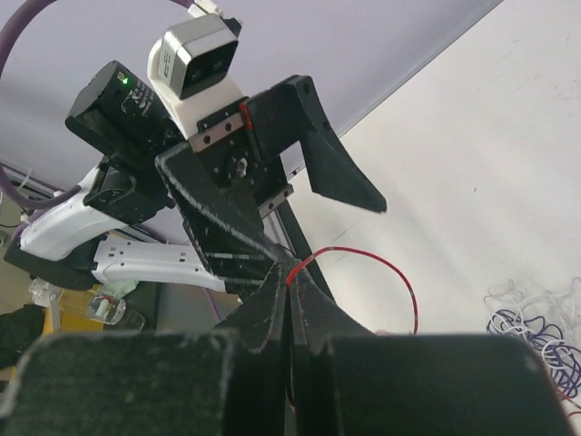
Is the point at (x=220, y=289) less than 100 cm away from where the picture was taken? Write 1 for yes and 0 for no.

1

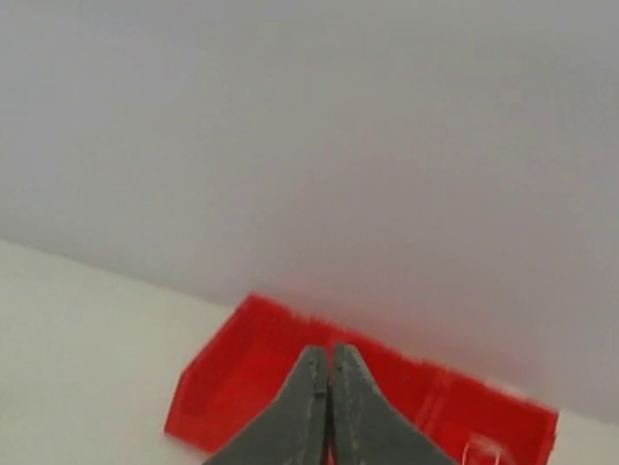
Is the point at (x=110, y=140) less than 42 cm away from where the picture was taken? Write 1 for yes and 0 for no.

0

